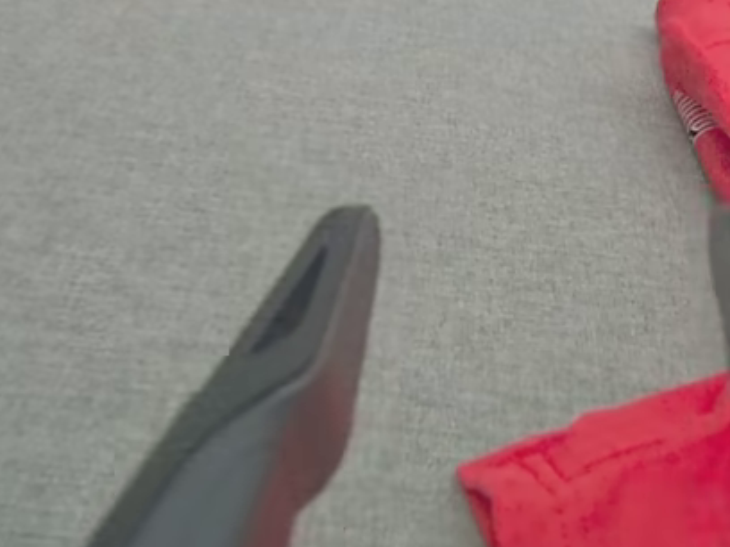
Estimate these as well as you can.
For the spot at pixel (387, 43) and the spot at pixel (478, 456), whose distance to the camera is larger?
(A) the spot at pixel (387, 43)
(B) the spot at pixel (478, 456)
A

Report the depth value at the spot at pixel (364, 510).
(A) 3.6 inches
(B) 0.9 inches
(C) 1.8 inches
(D) 7.3 inches
D

How far would I have to move to get from the spot at pixel (537, 249) to the spot at pixel (585, 506) in a straight line?
(A) 6.6 inches
(B) 1.6 inches
(C) 13.3 inches
(D) 3.3 inches
D

How far is the spot at pixel (537, 249) from me, looking through this camera?
(A) 4.3 inches
(B) 9.3 inches
B

depth of the spot at pixel (203, 167)
(A) 15.1 inches
(B) 22.5 inches
(C) 10.2 inches
(D) 6.9 inches
C

What's the distance to the spot at pixel (585, 506) from the camera position?
(A) 13.9 inches
(B) 3.3 inches
(C) 6.8 inches
C

Depth estimate for the spot at pixel (627, 20), please.
(A) 24.7 inches
(B) 13.7 inches
(C) 44.3 inches
B

